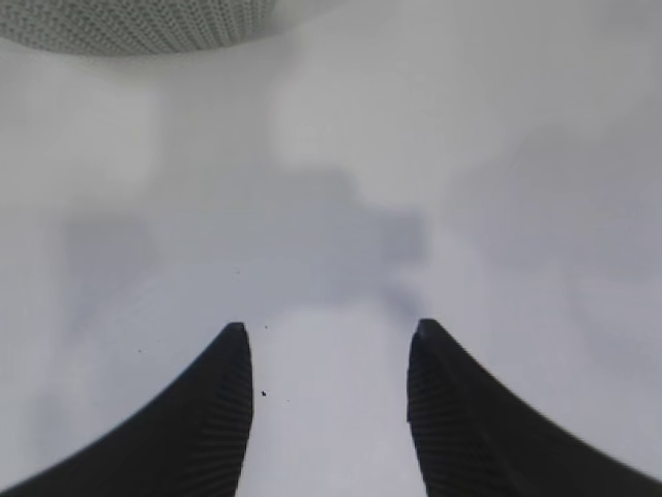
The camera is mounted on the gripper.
Input: How far does the point at x=308, y=445 lie from the point of view of this shot (millimetres)?
Output: 224 millimetres.
Input: How far does the point at x=591, y=103 lie from the point of view of this shot (millimetres)?
Output: 246 millimetres.
Input: How far does the point at x=94, y=232 lie from the point of view of this shot (millimetres)?
Output: 233 millimetres.
Input: How far does the point at x=624, y=193 lie from the point of view of this shot (millimetres)?
Output: 241 millimetres.
Input: How far does the point at x=191, y=91 lie from the point of view of this shot (millimetres)?
Output: 242 millimetres.
